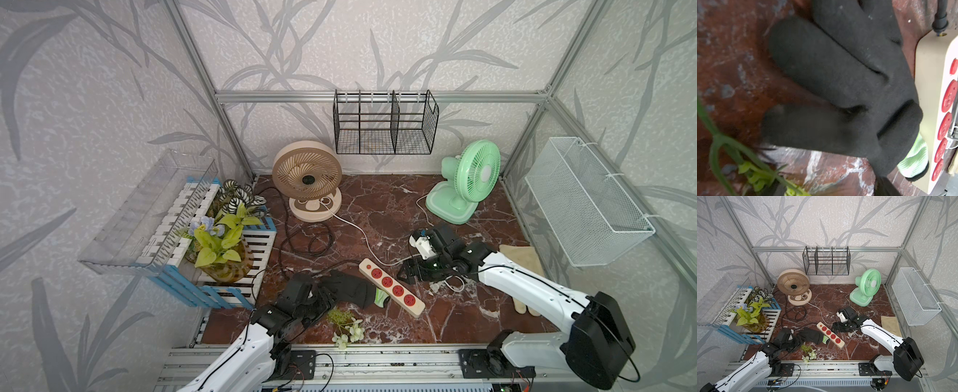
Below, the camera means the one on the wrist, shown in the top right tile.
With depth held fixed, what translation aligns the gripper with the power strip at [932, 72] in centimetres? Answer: 10.5 cm to the right and 3.4 cm up.
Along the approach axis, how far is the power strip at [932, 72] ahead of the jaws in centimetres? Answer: Around 9.1 cm.
